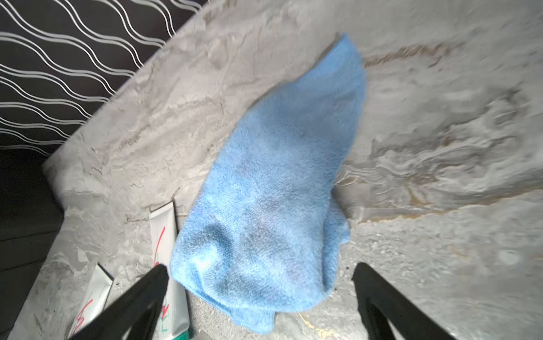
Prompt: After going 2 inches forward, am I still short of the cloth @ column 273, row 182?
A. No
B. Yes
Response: B. Yes

